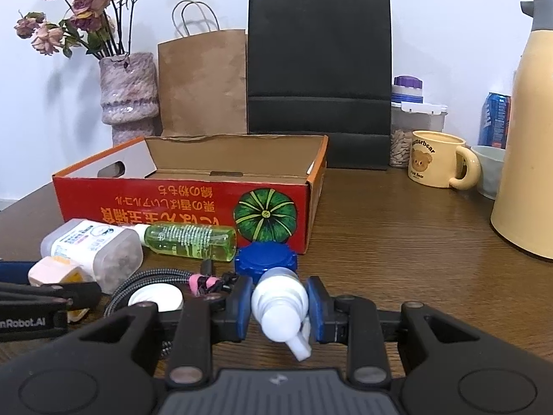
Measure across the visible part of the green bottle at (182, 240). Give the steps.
Physical span ≈ 3.1 cm
Endpoints: (181, 256), (185, 223)
Span in the image = √((185 − 181)² + (256 − 223)²) = 33 px
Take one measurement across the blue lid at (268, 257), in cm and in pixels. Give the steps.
Physical span ≈ 5.1 cm
Endpoints: (235, 267), (293, 251)
Span in the image = √((293 − 235)² + (267 − 251)²) = 60 px
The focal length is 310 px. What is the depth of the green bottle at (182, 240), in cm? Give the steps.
Distance = focal length × physical span ÷ span in the image = 310 × 3.1 ÷ 33 = 29.1 cm
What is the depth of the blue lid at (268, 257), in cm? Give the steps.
Distance = focal length × physical span ÷ span in the image = 310 × 5.1 ÷ 60 = 26.4 cm
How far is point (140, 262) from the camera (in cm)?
27.3
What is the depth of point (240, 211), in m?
0.29
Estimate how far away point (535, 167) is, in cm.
24.6
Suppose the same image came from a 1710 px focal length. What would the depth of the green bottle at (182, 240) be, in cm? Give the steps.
Distance = focal length × physical span ÷ span in the image = 1710 × 3.1 ÷ 33 = 160.6 cm
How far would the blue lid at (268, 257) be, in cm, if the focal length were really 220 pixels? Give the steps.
Distance = focal length × physical span ÷ span in the image = 220 × 5.1 ÷ 60 = 18.7 cm
